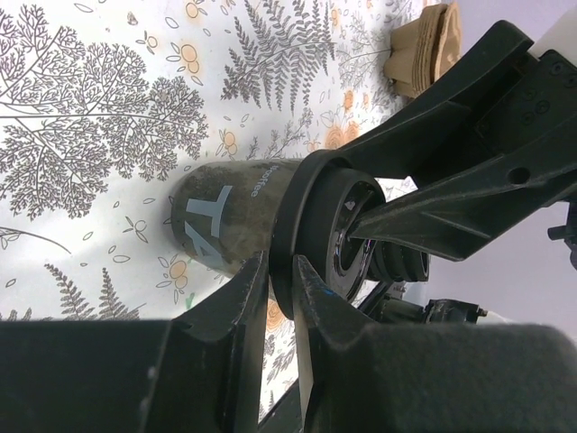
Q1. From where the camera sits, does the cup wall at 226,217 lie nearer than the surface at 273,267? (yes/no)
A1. no

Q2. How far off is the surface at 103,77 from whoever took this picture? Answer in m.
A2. 0.171

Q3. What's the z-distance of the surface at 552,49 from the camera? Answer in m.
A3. 0.177

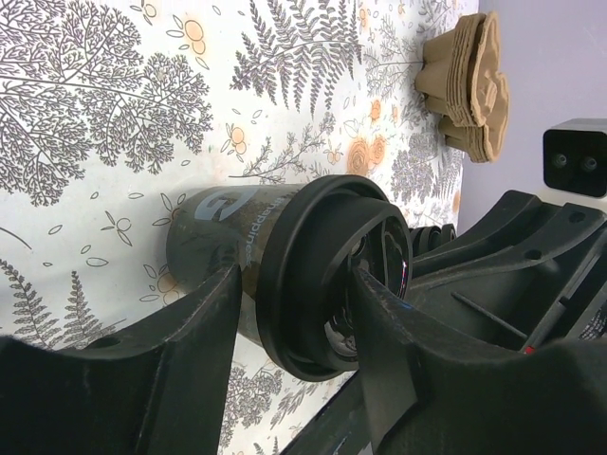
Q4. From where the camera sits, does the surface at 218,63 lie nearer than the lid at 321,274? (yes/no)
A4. no

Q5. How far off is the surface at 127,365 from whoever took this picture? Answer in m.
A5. 0.052

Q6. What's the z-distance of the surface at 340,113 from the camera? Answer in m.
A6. 0.311

